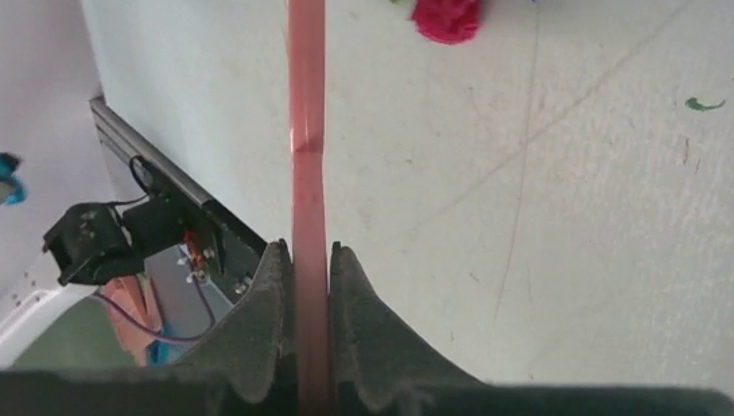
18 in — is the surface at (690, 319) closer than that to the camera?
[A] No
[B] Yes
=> B
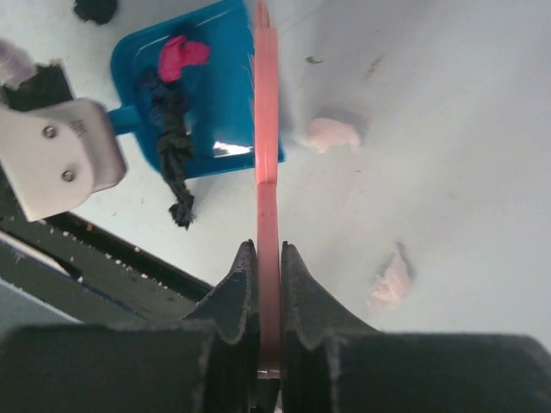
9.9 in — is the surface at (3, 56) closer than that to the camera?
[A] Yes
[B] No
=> A
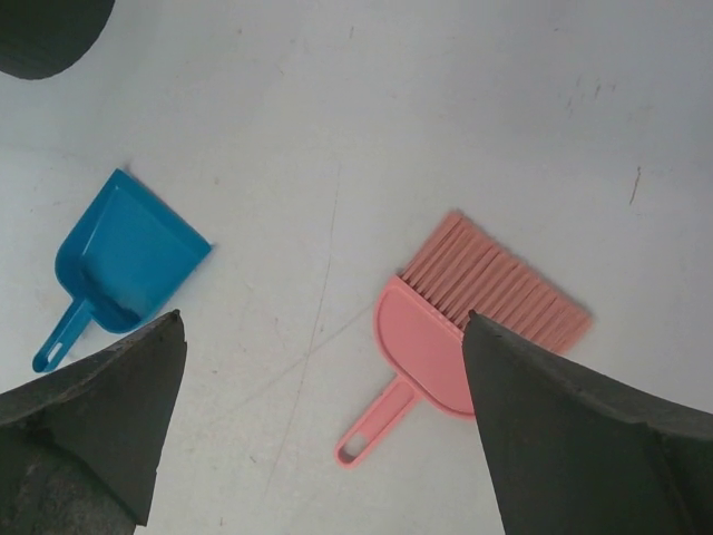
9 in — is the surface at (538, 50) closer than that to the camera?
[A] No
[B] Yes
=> A
